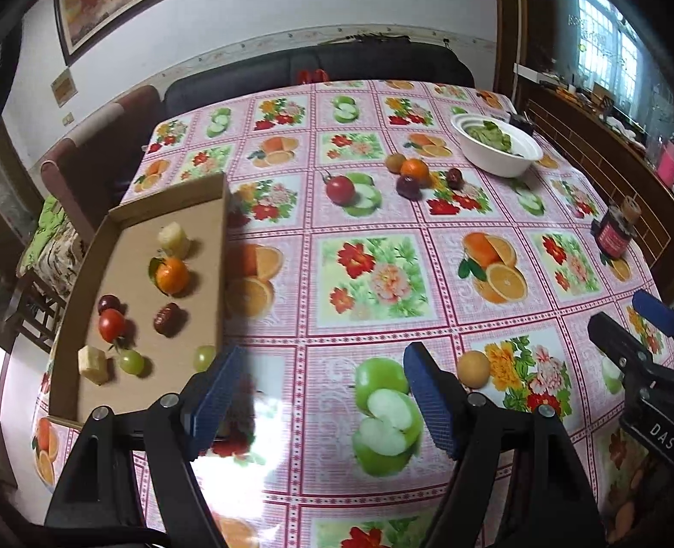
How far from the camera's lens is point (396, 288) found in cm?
22.5

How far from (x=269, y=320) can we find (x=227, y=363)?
12.1cm

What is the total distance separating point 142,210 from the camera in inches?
11.55

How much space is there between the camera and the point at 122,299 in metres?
0.223

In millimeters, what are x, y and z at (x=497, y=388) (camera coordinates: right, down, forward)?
(123, 86, 161)

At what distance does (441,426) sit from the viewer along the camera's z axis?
70mm

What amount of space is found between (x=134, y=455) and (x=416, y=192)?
38.7 centimetres

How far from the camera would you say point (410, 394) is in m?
0.169

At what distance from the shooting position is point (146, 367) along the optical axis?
178 millimetres

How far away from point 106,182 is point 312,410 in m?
1.488

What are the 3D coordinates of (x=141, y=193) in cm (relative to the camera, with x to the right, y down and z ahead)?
(-33.9, -14.2, 35.5)

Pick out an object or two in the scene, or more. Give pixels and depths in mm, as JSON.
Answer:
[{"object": "cardboard tray", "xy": [172, 193], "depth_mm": 293}, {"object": "mandarin", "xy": [172, 274], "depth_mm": 210}, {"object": "dark date", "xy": [167, 317], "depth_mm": 192}, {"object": "tomato", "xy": [111, 324], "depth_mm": 175}, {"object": "tan round fruit", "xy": [473, 368], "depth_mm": 158}]

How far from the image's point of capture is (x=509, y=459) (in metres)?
0.124

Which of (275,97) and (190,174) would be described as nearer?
(190,174)

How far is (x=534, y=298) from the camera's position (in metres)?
0.205

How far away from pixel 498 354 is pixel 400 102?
0.477 meters

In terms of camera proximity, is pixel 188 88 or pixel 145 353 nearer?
pixel 145 353

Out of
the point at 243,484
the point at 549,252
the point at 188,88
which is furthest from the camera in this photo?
the point at 188,88
